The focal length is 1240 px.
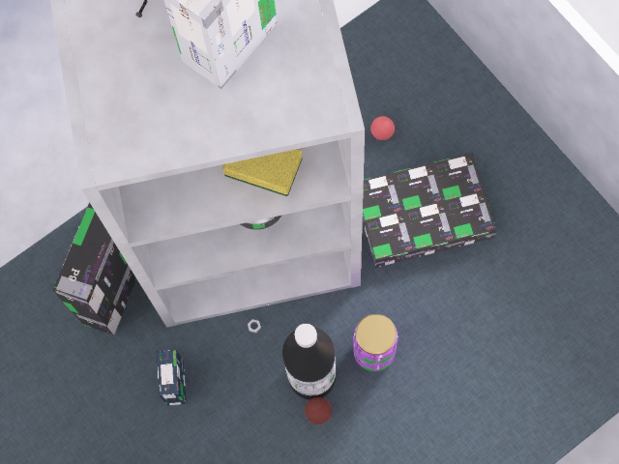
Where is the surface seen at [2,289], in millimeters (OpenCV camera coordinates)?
(-505, 95, 2045)

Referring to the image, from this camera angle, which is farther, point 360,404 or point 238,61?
point 360,404

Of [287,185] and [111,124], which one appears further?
[287,185]

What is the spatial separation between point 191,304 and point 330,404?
0.911ft

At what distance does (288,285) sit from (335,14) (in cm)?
67.6

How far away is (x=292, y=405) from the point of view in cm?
197.2

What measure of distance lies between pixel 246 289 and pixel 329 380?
22.8cm

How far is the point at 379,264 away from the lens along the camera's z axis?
202.2 centimetres

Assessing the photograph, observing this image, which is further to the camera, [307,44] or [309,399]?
[309,399]

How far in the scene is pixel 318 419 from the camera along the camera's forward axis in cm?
192.7

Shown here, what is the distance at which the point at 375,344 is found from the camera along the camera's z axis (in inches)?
73.42

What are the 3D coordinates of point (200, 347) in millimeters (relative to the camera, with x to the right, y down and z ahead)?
(-176, 186, 2005)

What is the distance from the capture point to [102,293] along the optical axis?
1.871 m

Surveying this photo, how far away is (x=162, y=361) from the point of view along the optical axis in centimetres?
191.1

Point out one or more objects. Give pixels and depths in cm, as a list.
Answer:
- ball (382, 128): 206.8 cm
- box (171, 377): 190.2 cm

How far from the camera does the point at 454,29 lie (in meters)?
2.260

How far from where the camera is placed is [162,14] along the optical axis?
144.1 centimetres

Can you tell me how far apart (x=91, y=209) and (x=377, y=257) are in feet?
1.524
